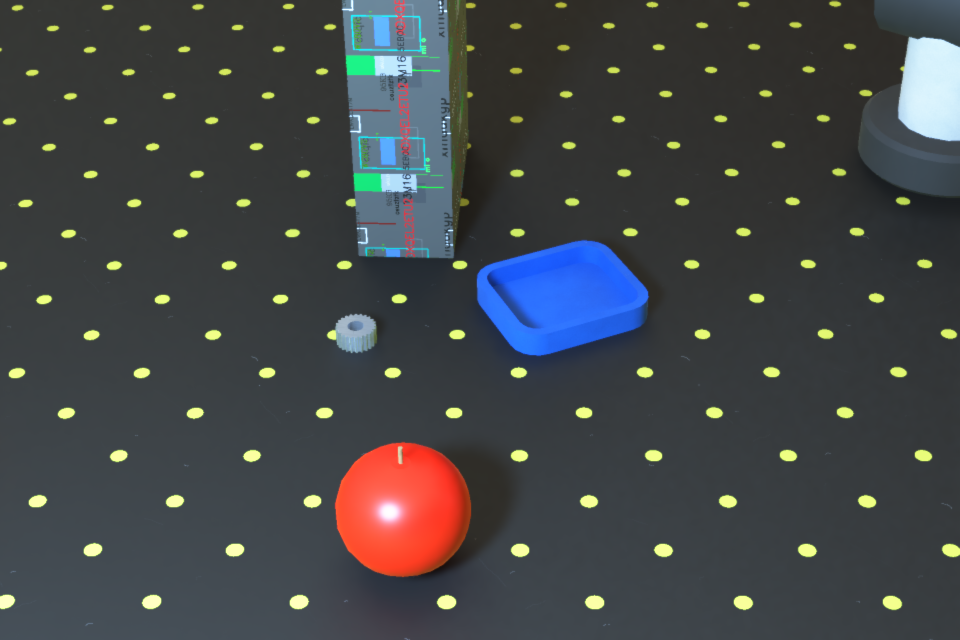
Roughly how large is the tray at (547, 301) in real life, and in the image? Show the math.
Physical size ~ 10.0 cm
Endpoints: (489, 317), (635, 278)
Size in pixels = sqrt((635 - 489)**2 + (317 - 278)**2) = 151 px
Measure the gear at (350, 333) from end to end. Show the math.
Physical size ~ 2.5 cm
Endpoints: (336, 333), (376, 333)
Size in pixels = 376 - 336 = 40 px
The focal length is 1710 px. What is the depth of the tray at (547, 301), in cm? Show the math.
Depth = focal length * physical size / size in pixels = 1710 * 10.0 / 151 = 113.2 cm
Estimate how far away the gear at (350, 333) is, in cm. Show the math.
Depth = focal length * physical size / size in pixels = 1710 * 2.5 / 40 = 106.9 cm
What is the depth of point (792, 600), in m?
0.908
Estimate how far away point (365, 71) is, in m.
1.086
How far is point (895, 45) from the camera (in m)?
1.411
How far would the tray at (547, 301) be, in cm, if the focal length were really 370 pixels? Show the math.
Depth = focal length * physical size / size in pixels = 370 * 10.0 / 151 = 24.5 cm
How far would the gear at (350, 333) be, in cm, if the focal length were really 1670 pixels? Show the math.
Depth = focal length * physical size / size in pixels = 1670 * 2.5 / 40 = 104.4 cm
